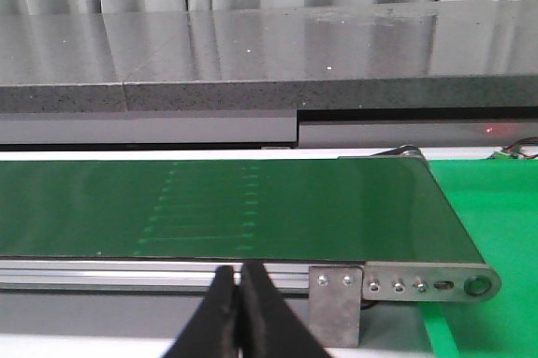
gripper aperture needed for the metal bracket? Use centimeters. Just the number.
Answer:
3.3
